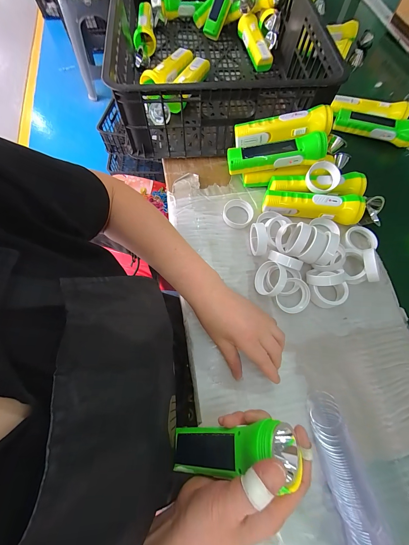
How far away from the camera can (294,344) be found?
341 millimetres

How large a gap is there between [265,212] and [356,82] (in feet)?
2.060

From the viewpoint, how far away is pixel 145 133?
419 millimetres

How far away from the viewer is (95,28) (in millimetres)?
1316

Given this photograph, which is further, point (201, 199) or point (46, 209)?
point (201, 199)

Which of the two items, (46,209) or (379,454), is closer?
(46,209)

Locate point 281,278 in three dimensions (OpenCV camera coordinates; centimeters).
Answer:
(11.3, 0.9, 34.2)

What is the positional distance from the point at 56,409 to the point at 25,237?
0.118 metres

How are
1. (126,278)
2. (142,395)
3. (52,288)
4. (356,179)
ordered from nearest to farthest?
1. (52,288)
2. (142,395)
3. (126,278)
4. (356,179)

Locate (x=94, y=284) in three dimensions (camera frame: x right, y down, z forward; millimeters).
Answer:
(-92, 10, 195)

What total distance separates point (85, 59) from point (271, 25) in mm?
1237

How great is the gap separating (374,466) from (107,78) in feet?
2.037

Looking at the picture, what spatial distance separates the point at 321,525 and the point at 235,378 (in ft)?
0.583

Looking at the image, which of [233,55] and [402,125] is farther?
[233,55]

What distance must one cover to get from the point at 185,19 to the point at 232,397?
2.827 feet

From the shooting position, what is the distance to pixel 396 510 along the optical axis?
10.34 inches

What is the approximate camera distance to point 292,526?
0.264 m

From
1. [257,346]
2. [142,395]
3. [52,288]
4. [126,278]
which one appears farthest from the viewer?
[257,346]

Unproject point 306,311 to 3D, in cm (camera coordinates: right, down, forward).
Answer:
(15.5, 6.1, 35.4)

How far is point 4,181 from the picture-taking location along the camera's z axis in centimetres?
15.1

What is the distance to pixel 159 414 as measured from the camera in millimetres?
223

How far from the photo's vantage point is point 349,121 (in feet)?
1.507

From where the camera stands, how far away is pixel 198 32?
58.7 cm
